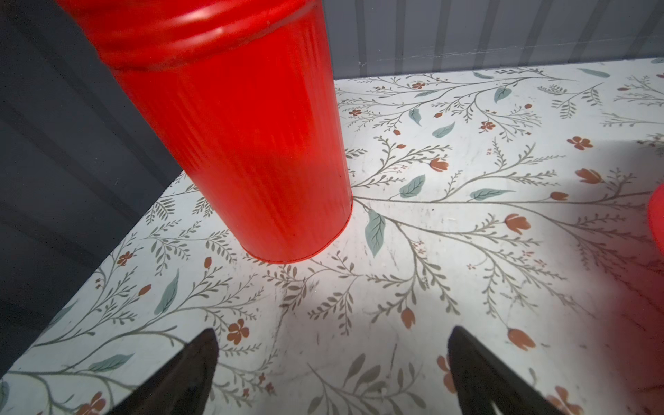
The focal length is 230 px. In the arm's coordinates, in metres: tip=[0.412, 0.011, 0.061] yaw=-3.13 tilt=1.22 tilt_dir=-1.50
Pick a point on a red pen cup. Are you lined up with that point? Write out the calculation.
Red pen cup: pixel (222, 68)
Where the gripper would land if lowered vertically: (345, 368)
Offset right in the image ≈ -0.023 m
Offset up in the image ≈ 0.061 m
Image right, in the arm's axes = (cos(yaw), sin(yaw)) = (cos(-3.13), sin(-3.13)) = (-1.000, -0.012)
Image up, in the arm's axes = (-sin(yaw), cos(yaw)) = (0.012, -1.000)
Move = offset right * image right + offset up * image up = -0.023 * (-1.000, -0.012) + 0.061 * (0.012, -1.000) = (0.024, -0.061) m
Target = tip + move = (0.412, 0.011) + (0.024, -0.061) = (0.436, -0.050) m
Length of the move = sqrt(0.024^2 + (-0.061)^2) = 0.066 m
Lined up (within 0.02 m)? 0.066 >= 0.02, so no
